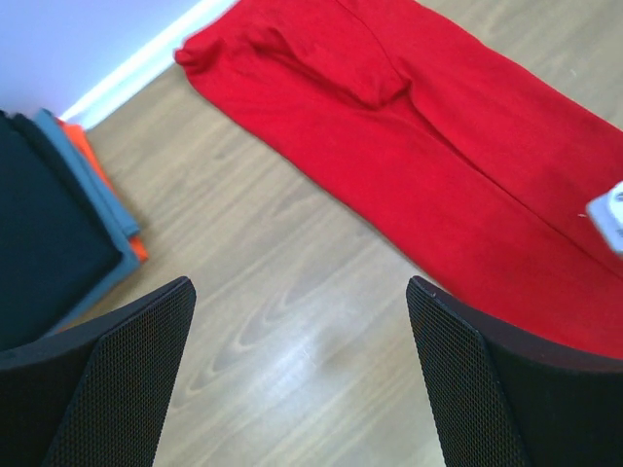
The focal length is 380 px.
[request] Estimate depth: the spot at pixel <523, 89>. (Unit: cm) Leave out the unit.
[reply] 37.9
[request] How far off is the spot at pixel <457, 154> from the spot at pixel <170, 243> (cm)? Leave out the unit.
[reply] 30.5
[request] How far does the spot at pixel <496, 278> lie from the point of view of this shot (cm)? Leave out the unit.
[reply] 33.9
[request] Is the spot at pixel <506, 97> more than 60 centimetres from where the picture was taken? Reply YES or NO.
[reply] NO
